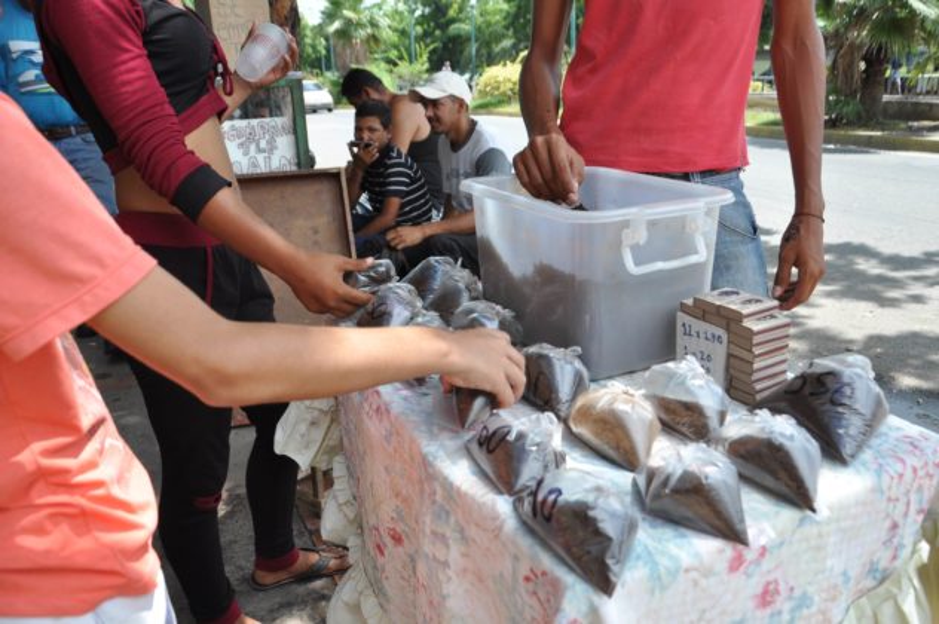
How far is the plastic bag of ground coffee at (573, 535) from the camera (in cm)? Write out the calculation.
Endpoints: (514, 497), (614, 590)
True span ≈ 15.6 cm
Span in the image = √((614 − 514)² + (590 − 497)²) = 137 px
Focal length ≈ 730 px
Distance from the camera = focal length × true span ÷ span in the image = 730 × 15.6 ÷ 137 = 83.1 cm
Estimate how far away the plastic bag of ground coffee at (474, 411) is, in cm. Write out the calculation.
Endpoints: (472, 389), (472, 430)
True span ≈ 6.1 cm
Span in the image = 430 − 389 = 41 px
Distance from the camera = focal length × true span ÷ span in the image = 730 × 6.1 ÷ 41 = 108.6 cm
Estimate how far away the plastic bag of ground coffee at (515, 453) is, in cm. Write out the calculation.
Endpoints: (481, 471), (555, 417)
True span ≈ 12.5 cm
Span in the image = √((555 − 481)² + (471 − 417)²) = 92 px
Distance from the camera = focal length × true span ÷ span in the image = 730 × 12.5 ÷ 92 = 99.2 cm
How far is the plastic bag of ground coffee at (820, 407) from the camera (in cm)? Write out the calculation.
Endpoints: (791, 376), (874, 434)
True span ≈ 14.5 cm
Span in the image = √((874 − 791)² + (434 − 376)²) = 101 px
Distance from the camera = focal length × true span ÷ span in the image = 730 × 14.5 ÷ 101 = 104.8 cm
